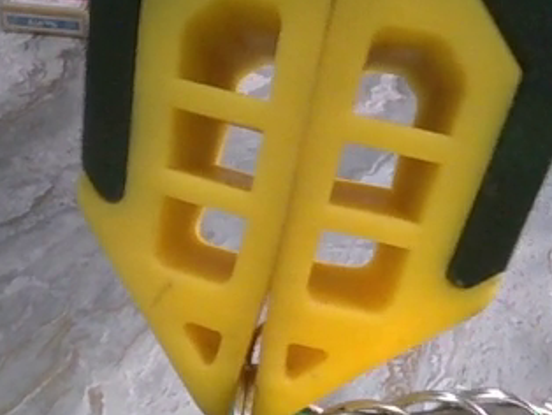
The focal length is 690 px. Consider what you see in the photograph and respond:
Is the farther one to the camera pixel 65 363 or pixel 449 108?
pixel 65 363

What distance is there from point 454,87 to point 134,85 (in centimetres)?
3.4

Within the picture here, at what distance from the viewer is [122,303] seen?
0.298 meters

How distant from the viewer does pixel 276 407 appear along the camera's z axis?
0.300 feet

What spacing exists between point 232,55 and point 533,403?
25.4cm

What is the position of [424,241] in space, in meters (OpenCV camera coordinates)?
(0.017, 0.004, 0.079)

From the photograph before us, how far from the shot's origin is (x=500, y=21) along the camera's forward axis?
6.8 cm

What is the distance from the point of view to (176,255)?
3.42 inches

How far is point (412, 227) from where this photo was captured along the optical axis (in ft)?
0.258

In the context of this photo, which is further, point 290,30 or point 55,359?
point 55,359

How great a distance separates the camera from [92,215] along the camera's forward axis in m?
0.083

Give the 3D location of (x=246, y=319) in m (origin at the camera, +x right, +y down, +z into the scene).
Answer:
(-0.004, 0.014, 0.087)

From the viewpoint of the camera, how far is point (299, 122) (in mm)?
75

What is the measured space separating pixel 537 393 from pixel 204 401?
238 millimetres

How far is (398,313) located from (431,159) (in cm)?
2.0

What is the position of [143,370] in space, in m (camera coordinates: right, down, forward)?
(-0.054, 0.066, 0.277)

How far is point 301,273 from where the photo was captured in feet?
0.272

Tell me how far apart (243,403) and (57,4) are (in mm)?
407

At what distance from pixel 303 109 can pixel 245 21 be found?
12mm

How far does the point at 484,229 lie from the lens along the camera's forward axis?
3.05 inches
